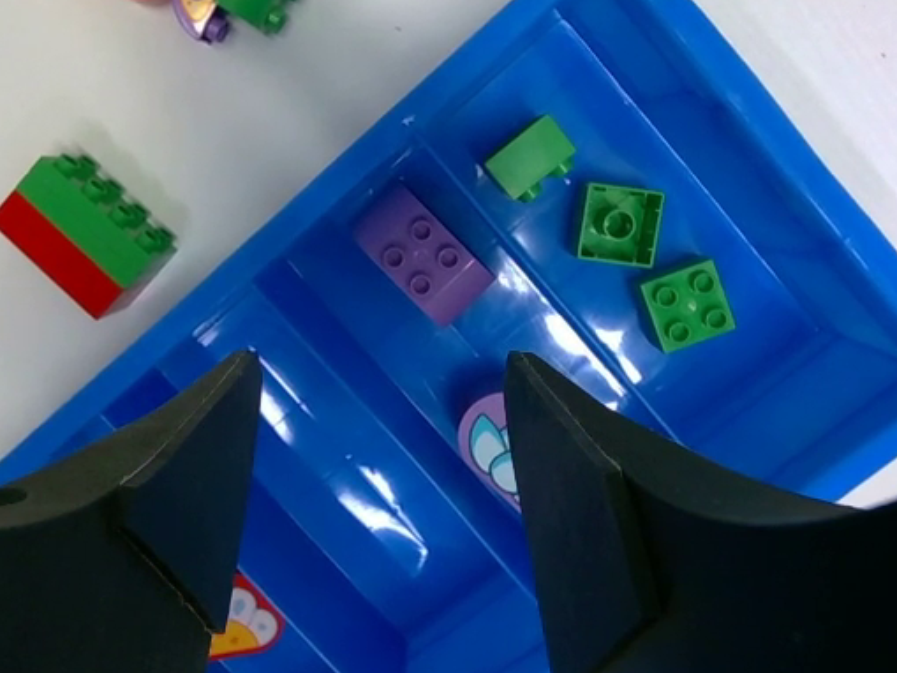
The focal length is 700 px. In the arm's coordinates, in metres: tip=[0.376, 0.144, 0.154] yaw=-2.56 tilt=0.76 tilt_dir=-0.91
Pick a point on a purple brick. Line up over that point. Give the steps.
Purple brick: at (425, 254)
Spot straight below the gripper: (407, 284)
Offset right in the image ~ 0.007 m
Offset up in the image ~ 0.013 m
Image right, in the arm's axes = (cos(yaw), sin(yaw)) = (cos(-2.56), sin(-2.56)) = (-0.836, -0.549)
Image up, in the arm's axes = (-sin(yaw), cos(yaw)) = (0.549, -0.836)
Move = offset right * image right + offset up * image up = 0.007 * (-0.836, -0.549) + 0.013 * (0.549, -0.836) = (0.001, -0.015) m
Goal = tip + move = (0.376, 0.144) + (0.001, -0.015) = (0.377, 0.129) m
Distance to move = sqrt(0.001**2 + (-0.015)**2) = 0.015 m
Lined up before the move (within 0.02 m)? 0.015 < 0.02, so yes
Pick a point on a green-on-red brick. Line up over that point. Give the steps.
Green-on-red brick: at (83, 233)
Spot straight below the gripper: (407, 284)
Offset right in the image ~ -0.137 m
Offset up in the image ~ 0.022 m
Image right, in the arm's axes = (cos(yaw), sin(yaw)) = (cos(-2.56), sin(-2.56)) = (-0.836, -0.549)
Image up, in the arm's axes = (-sin(yaw), cos(yaw)) = (0.549, -0.836)
Move = offset right * image right + offset up * image up = -0.137 * (-0.836, -0.549) + 0.022 * (0.549, -0.836) = (0.127, 0.057) m
Goal = tip + move = (0.376, 0.144) + (0.127, 0.057) = (0.503, 0.201) m
Distance to move = sqrt(0.127**2 + 0.057**2) = 0.139 m
Lined up before the move (within 0.02 m)? 0.139 >= 0.02, so no
